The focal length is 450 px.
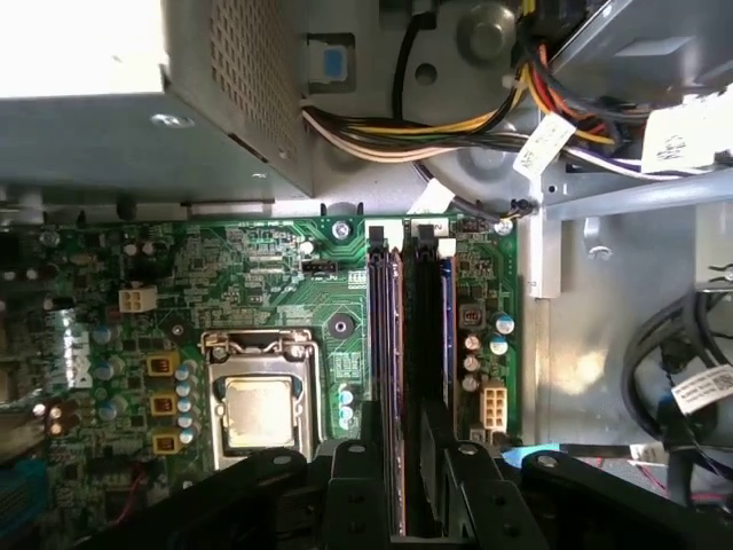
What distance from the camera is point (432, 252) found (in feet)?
0.61

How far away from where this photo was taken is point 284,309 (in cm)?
20.4

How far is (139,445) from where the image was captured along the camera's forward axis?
21.1 cm

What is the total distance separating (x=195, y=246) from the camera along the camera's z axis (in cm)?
20.3

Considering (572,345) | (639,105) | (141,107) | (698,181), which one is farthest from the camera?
(572,345)

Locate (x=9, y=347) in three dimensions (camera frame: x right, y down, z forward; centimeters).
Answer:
(-16.6, 3.2, 20.8)

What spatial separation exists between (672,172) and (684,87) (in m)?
0.10

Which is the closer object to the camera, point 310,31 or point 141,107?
point 141,107

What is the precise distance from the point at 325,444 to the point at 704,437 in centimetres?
17.1

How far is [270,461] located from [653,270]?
0.669ft

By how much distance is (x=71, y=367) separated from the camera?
208mm

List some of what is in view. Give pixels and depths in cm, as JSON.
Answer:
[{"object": "motherboard", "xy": [230, 264], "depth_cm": 20.3}]

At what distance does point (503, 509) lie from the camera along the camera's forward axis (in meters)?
0.09

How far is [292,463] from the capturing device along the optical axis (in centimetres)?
10.5

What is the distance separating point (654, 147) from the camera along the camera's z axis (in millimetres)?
103

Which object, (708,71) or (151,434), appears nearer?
(708,71)

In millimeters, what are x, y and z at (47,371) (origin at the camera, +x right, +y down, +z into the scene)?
(-149, 43, 209)

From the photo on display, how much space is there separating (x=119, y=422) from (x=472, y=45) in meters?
0.24
